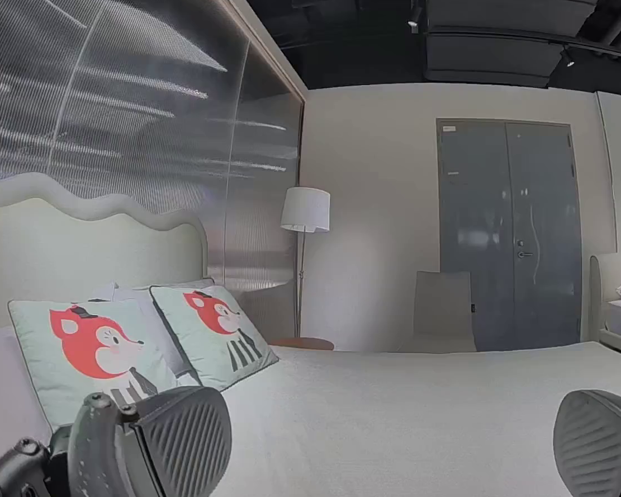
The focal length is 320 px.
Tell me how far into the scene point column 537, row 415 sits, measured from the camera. 58.5 cm
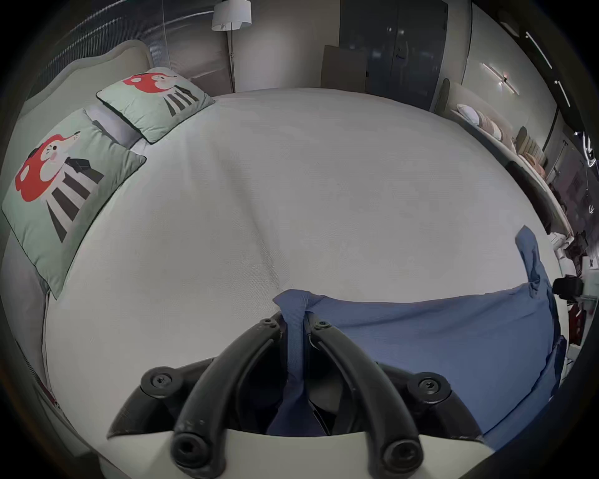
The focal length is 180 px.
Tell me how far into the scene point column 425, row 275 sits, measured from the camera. 16.0 cm
